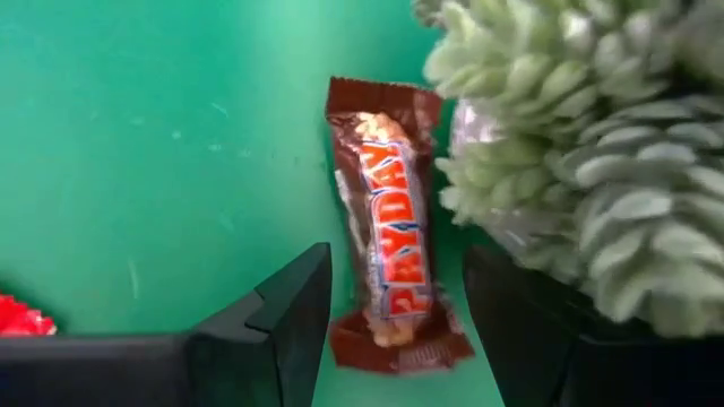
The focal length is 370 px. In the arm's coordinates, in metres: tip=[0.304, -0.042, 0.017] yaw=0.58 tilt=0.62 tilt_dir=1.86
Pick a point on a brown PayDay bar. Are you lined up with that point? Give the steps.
Brown PayDay bar: at (390, 226)
Where the gripper would land, going straight down: (393, 266)
Error right in the image ≈ 0.000 m
Error up in the image ≈ 0.012 m
Image right, in the arm's axes = (cos(yaw), sin(yaw)) = (cos(0.58), sin(0.58)) = (0.836, 0.548)
Image up, in the arm's axes = (-sin(yaw), cos(yaw)) = (-0.548, 0.836)
Move = error right × image right + error up × image up = 0.000 × (0.836, 0.548) + 0.012 × (-0.548, 0.836) = (-0.007, 0.010) m
New position = tip + move = (0.304, -0.042) + (-0.007, 0.010) = (0.297, -0.032) m
Length of the move = √((-0.007)² + 0.010²) = 0.012 m
Lined up (within 0.02 m)? 0.012 < 0.02, so yes
